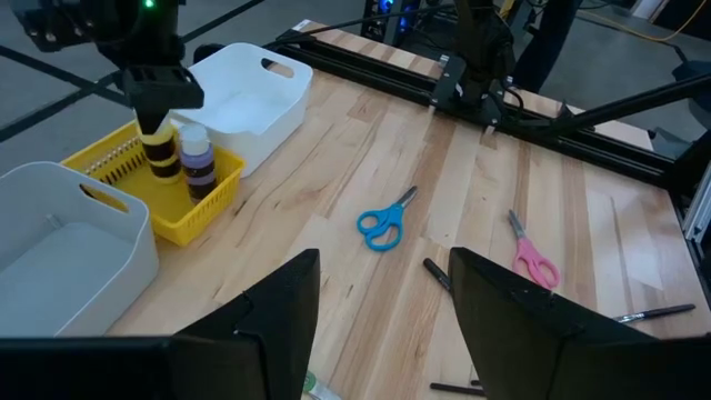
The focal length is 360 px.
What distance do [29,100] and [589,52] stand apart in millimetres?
4082

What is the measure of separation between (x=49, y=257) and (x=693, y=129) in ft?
10.75

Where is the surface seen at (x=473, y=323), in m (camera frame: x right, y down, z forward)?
(0.029, 0.030, 0.089)

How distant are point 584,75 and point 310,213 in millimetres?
3245

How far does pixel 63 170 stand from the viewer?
330 millimetres

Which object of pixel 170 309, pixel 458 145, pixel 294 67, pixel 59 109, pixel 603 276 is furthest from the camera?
pixel 59 109

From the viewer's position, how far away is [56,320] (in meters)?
0.32

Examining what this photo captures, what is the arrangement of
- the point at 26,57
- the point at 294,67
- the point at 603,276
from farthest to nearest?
the point at 26,57
the point at 294,67
the point at 603,276

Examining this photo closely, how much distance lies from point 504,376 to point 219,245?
36.8cm

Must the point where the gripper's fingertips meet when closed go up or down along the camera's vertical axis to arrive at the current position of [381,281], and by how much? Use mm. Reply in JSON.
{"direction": "down", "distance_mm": 67}

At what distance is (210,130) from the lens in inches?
15.58

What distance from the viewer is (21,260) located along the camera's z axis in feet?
1.13

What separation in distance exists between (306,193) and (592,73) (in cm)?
331.7

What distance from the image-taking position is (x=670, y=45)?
3.62 metres

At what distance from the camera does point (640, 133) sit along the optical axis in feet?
2.28

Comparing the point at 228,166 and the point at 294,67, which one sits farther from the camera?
the point at 294,67

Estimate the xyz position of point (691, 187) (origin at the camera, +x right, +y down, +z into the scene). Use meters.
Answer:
(0.534, -0.026, 0.569)

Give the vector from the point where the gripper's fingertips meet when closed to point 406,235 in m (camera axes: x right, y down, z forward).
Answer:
(0.049, 0.020, 0.335)

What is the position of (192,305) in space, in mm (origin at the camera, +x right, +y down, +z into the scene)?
(-160, 98, 346)

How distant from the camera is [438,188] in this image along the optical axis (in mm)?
510

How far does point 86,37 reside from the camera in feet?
0.90

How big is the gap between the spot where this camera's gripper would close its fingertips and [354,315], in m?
0.27

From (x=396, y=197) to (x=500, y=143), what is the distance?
24.5 cm

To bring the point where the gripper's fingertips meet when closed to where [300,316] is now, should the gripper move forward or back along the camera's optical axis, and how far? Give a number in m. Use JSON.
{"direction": "back", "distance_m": 0.031}

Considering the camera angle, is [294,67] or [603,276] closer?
[603,276]

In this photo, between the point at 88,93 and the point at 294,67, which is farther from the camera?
the point at 88,93

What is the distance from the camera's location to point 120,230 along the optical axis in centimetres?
36.6
